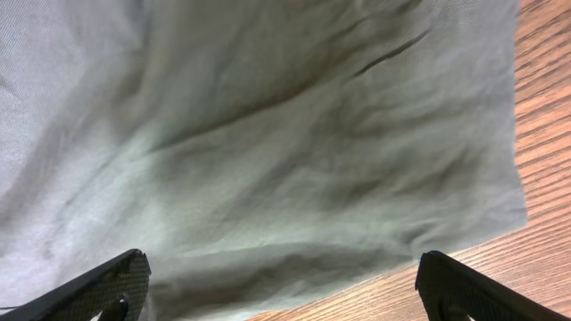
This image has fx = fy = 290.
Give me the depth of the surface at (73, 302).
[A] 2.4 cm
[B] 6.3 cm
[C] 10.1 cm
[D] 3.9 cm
B

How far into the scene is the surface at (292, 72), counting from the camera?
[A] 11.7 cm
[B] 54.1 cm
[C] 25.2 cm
A

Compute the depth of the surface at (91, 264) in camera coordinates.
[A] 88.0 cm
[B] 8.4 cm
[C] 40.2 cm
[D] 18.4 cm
D

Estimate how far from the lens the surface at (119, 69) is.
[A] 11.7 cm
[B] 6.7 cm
A

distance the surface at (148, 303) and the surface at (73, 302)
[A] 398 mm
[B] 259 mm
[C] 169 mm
C

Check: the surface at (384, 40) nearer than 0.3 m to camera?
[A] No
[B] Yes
B

